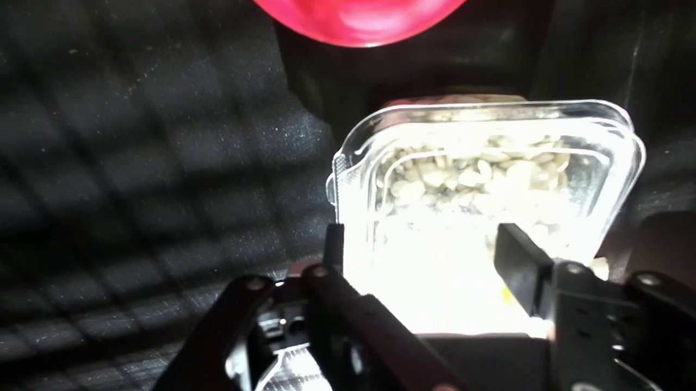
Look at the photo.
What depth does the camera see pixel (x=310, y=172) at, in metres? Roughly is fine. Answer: 0.27 metres.
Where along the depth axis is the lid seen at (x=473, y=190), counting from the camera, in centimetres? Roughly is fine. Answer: 22 centimetres.
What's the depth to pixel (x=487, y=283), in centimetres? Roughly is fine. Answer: 25 centimetres.
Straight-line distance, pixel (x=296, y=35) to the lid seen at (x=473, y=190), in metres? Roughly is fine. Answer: 0.13 metres.
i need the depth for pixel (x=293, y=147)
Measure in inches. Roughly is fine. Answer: 10 inches.
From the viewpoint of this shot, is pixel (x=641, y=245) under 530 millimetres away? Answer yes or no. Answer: Yes.
